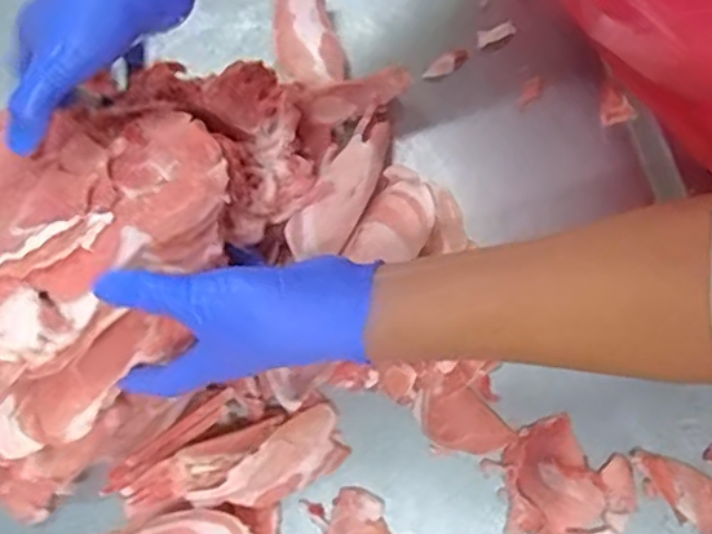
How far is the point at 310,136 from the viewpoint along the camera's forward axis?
60.3cm

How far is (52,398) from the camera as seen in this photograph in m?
0.51

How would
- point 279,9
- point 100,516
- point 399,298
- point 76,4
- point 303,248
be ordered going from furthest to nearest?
point 279,9, point 100,516, point 303,248, point 76,4, point 399,298

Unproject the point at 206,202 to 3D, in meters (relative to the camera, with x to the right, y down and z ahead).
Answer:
(-0.092, -0.040, 0.481)

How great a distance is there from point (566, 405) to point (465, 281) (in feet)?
0.71

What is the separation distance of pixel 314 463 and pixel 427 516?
3.57 inches

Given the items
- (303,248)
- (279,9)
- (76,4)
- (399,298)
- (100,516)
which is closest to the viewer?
(399,298)

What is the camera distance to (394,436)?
22.12 inches

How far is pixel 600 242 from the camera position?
358mm

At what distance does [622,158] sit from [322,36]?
265mm

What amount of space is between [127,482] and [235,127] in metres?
0.26

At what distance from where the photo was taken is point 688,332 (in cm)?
32.6

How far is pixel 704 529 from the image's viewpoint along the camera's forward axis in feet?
1.71

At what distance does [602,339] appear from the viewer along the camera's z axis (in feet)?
1.13

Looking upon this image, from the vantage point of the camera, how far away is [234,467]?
1.737 feet

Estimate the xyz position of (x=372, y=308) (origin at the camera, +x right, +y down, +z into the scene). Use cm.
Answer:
(0.9, 2.2, 40.4)

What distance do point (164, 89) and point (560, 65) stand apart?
1.018ft

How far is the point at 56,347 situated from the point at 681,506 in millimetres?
431

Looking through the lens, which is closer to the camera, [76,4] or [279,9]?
[76,4]

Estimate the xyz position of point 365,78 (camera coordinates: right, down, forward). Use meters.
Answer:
(0.008, -0.155, 0.624)

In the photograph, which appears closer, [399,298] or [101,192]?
[399,298]

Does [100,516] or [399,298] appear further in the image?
[100,516]

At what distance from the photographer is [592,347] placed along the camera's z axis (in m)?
0.35
